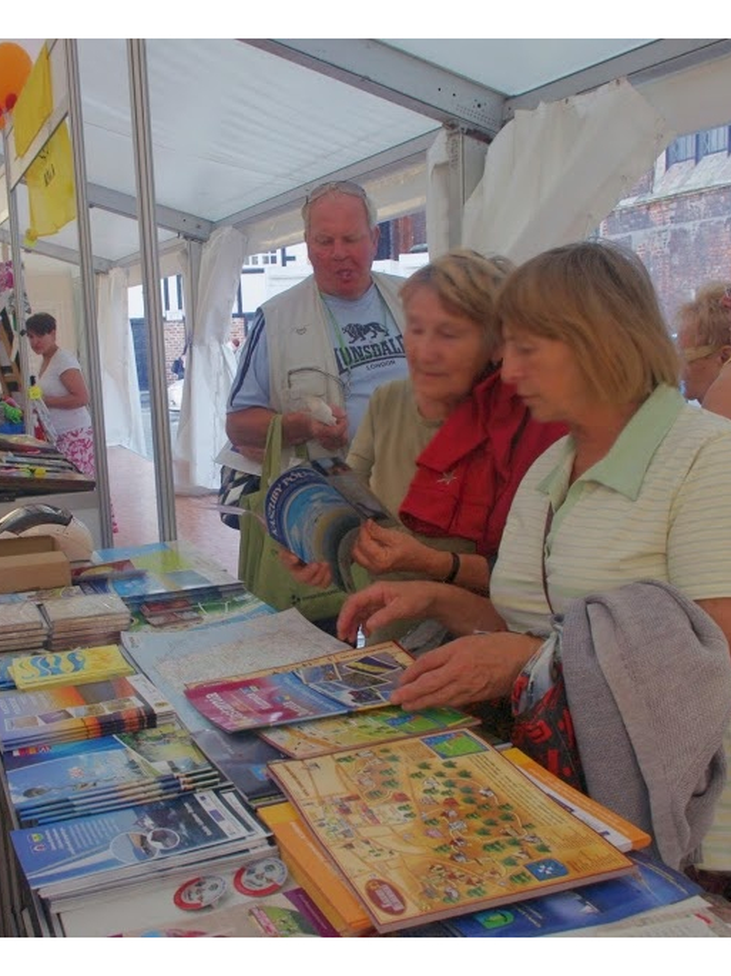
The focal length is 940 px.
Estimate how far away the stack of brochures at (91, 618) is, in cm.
170.6
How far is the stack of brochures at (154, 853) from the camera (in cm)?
95.8
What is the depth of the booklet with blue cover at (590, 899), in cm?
85.1
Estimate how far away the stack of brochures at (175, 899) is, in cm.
89.4
